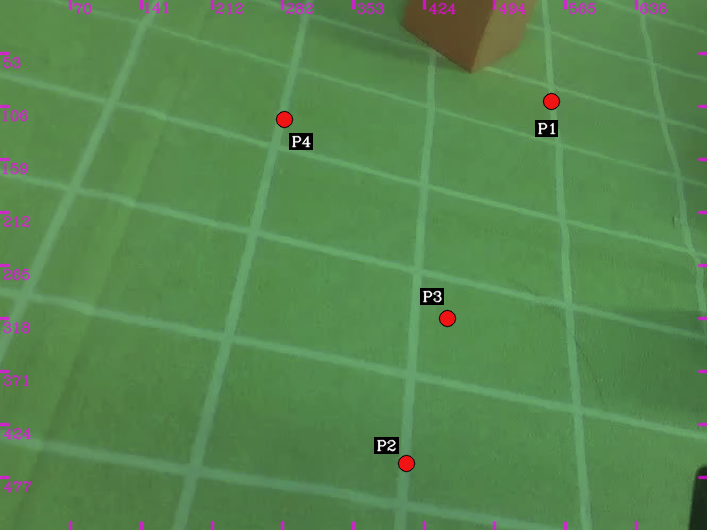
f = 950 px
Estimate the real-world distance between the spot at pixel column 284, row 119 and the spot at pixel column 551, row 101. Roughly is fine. 0.11 m
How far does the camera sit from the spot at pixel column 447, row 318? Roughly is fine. 0.27 m
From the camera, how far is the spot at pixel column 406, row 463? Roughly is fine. 0.23 m
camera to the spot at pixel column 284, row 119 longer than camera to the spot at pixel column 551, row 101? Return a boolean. false
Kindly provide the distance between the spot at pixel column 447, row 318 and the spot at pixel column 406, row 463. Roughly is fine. 0.05 m
